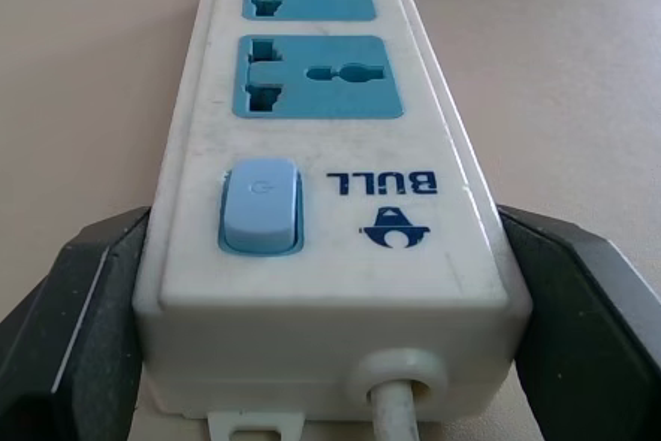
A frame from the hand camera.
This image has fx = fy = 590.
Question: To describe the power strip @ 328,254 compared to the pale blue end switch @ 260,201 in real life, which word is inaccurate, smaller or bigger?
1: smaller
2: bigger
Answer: 1: smaller

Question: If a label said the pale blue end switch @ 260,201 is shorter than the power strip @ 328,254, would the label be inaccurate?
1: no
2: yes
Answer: 1: no

